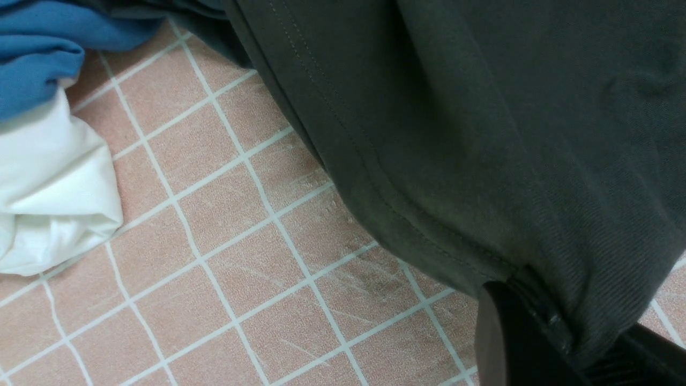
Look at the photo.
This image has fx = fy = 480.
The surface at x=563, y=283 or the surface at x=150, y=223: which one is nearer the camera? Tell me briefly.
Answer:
The surface at x=563, y=283 is closer.
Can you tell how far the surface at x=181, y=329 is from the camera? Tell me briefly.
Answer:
Close to 0.273 m.
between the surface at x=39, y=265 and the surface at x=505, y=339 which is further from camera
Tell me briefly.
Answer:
I think the surface at x=39, y=265.
